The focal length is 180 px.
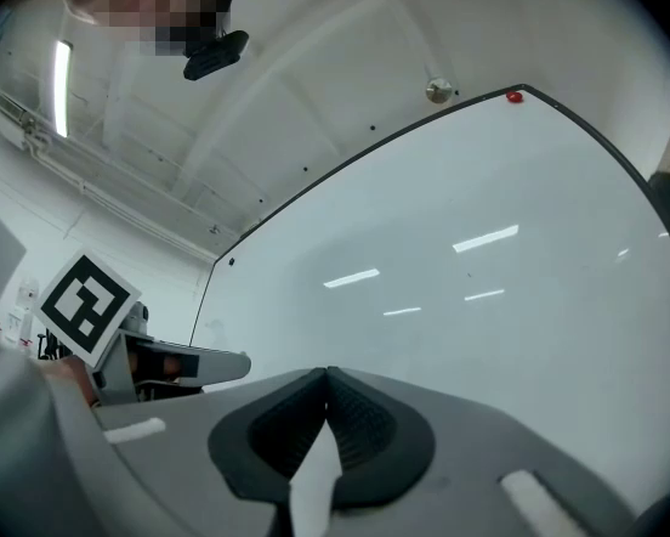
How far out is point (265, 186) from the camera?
266.0 cm

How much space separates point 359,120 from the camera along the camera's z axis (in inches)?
73.23

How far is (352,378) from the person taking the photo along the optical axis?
0.09 meters

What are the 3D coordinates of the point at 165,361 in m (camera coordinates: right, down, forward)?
(-0.136, 0.074, 0.104)

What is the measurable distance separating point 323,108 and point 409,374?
253.0 centimetres

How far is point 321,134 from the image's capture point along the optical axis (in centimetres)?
201.5

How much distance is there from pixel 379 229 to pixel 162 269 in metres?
3.65

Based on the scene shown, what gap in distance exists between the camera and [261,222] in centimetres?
55.8

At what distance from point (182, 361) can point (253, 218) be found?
140.33 inches

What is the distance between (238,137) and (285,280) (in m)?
2.66

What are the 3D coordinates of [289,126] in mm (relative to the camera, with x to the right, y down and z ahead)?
(-542, -1752, 1916)

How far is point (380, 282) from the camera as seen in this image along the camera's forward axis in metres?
0.21

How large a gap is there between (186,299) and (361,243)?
11.542 feet

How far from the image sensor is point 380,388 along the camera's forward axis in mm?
74

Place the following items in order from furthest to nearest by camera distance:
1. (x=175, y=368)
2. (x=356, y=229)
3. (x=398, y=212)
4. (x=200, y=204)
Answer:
(x=200, y=204) → (x=356, y=229) → (x=398, y=212) → (x=175, y=368)

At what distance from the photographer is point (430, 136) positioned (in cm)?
25.4

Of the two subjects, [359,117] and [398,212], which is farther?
[359,117]

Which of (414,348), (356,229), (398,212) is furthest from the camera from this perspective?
(356,229)

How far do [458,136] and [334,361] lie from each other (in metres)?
0.36

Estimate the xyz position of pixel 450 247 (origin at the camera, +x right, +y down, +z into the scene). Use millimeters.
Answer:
(120, -23, 173)

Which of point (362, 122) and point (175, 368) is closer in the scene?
point (175, 368)

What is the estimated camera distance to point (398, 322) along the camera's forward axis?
0.18 metres
